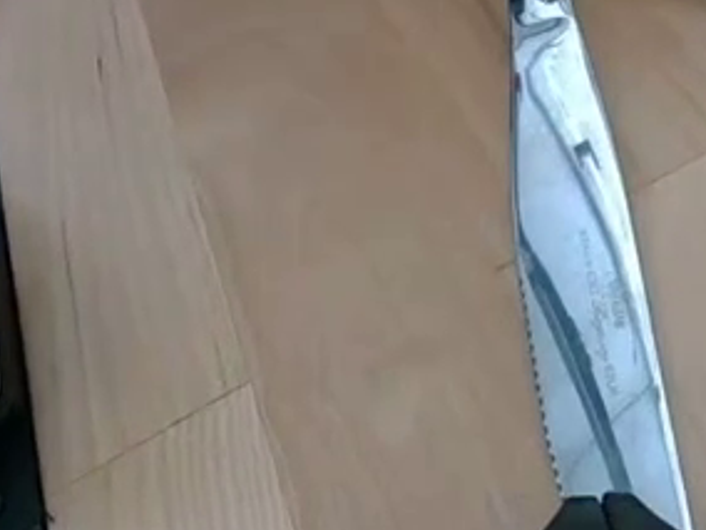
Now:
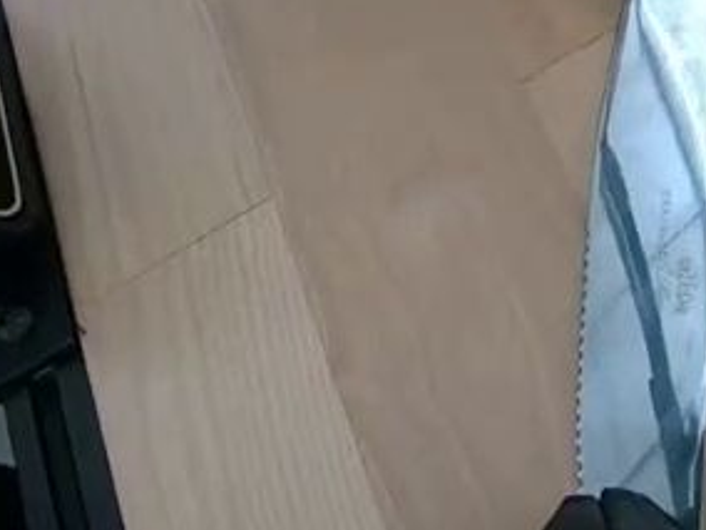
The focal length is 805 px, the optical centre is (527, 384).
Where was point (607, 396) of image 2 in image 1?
out of view
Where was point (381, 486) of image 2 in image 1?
out of view
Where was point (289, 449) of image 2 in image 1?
out of view
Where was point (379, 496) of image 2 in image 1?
out of view
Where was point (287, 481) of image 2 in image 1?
out of view
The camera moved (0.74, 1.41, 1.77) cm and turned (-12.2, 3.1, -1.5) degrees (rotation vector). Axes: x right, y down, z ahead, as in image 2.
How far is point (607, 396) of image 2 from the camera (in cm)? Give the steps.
Same point in image 1: out of view, so can't triangulate
Depth by eye ~ 11.7 cm
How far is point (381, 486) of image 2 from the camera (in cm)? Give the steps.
Same point in image 1: out of view, so can't triangulate
Depth by eye ~ 13.4 cm
